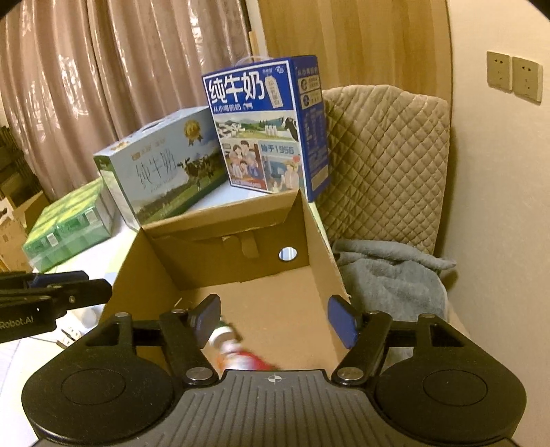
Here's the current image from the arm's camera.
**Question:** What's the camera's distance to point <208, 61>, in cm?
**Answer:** I'd estimate 106.4 cm.

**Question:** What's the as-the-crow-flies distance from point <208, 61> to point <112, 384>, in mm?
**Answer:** Roughly 1423 mm in a straight line.

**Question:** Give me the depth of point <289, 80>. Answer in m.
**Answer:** I'd say 0.362 m.

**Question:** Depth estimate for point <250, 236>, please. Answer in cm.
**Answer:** I'd say 32.8 cm.

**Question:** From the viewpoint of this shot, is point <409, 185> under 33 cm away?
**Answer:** no

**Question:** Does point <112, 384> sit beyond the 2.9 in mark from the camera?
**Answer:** no

